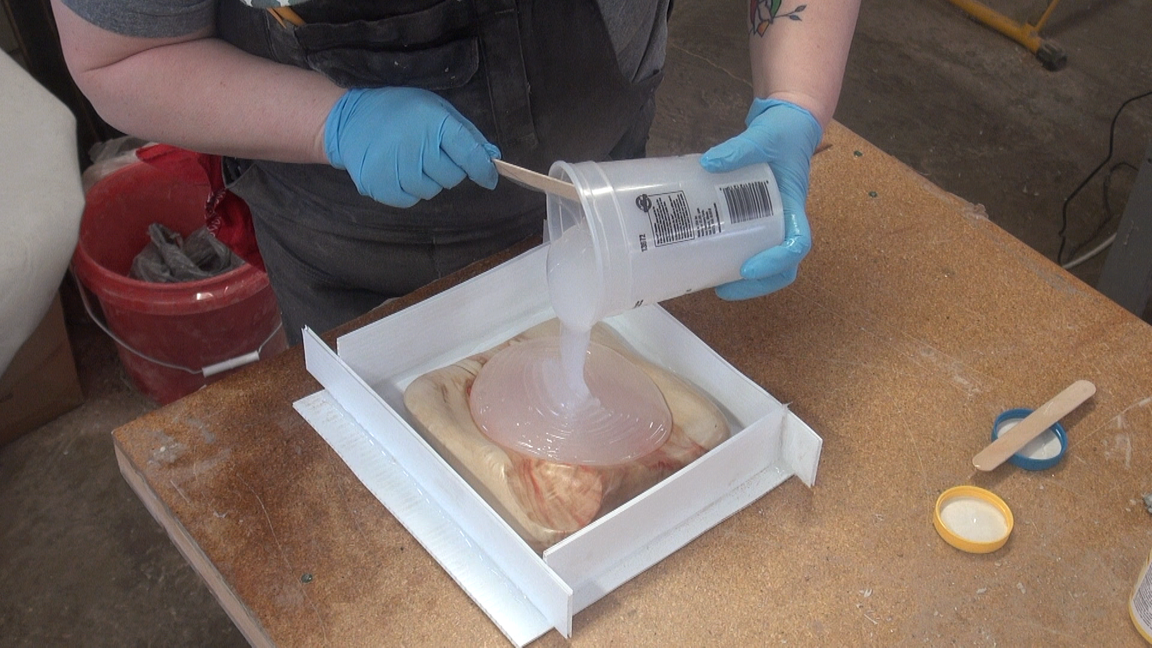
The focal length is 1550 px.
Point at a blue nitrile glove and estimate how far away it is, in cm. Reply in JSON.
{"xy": [790, 171], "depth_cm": 121.6}
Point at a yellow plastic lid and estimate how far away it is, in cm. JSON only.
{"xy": [972, 519], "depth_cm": 118.0}
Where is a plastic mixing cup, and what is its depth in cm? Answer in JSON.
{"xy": [653, 231], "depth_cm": 109.8}
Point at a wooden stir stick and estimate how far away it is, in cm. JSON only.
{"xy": [1033, 425], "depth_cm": 122.4}
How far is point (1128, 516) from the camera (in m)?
1.189
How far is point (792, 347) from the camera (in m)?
1.324
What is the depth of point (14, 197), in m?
1.582
